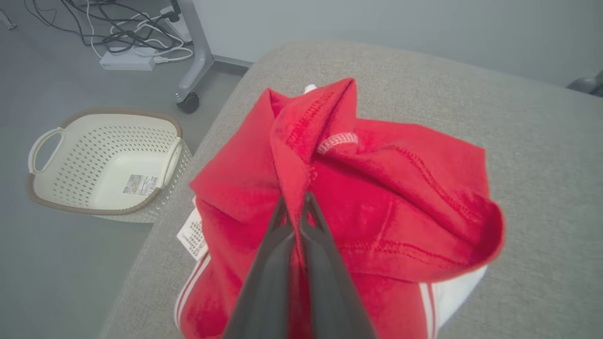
- the cream basket range from camera: 20.4 in
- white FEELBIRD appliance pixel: Not in this picture
